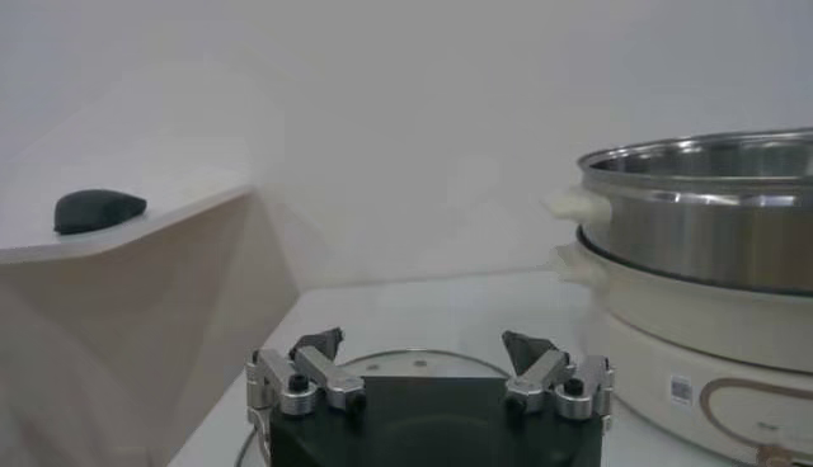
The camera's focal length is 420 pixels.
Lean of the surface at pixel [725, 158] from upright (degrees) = 10 deg
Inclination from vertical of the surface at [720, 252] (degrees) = 4 deg
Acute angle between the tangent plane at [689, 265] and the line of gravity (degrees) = 1 deg
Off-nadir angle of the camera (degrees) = 73 deg
